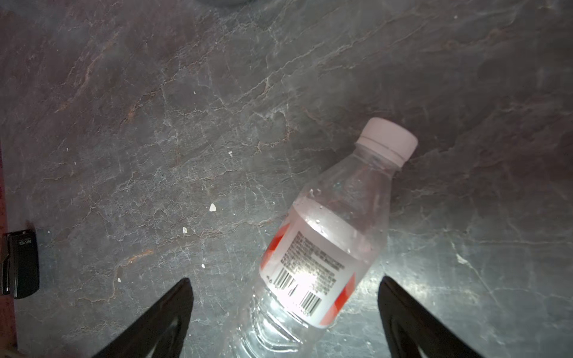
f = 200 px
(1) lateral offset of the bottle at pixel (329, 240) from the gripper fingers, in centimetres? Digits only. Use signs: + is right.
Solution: +2.8
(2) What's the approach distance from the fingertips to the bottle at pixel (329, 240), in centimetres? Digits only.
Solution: 2.5
